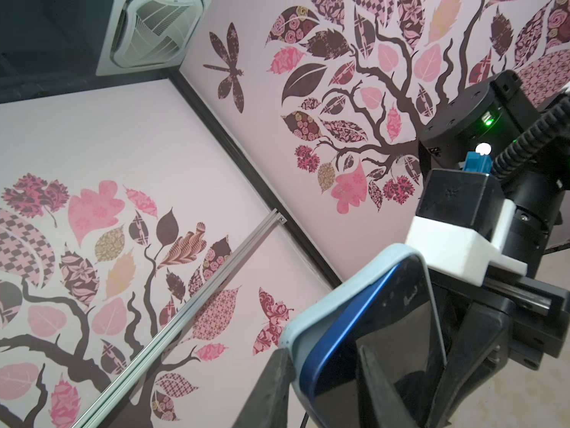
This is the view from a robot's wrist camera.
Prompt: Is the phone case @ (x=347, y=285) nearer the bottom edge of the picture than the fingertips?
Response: No

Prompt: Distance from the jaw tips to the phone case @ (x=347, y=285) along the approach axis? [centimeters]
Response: Approx. 2.0 cm

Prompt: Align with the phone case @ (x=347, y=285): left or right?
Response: Right

